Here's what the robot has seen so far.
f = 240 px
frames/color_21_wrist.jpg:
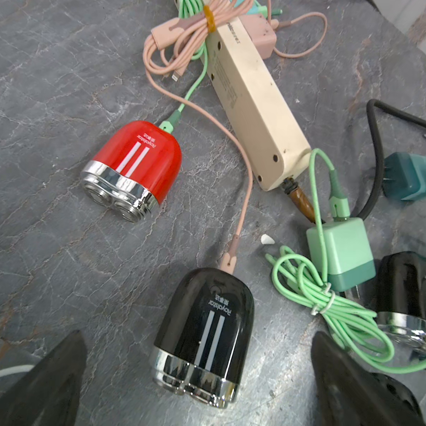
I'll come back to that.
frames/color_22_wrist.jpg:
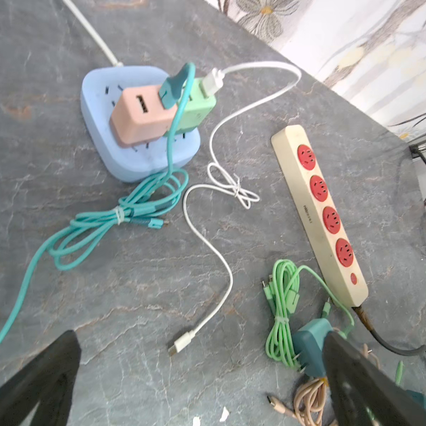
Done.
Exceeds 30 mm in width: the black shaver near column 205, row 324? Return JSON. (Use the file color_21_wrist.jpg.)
{"answer": true}
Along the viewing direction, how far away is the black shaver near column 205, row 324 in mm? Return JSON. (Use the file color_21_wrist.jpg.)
{"answer_mm": 137}
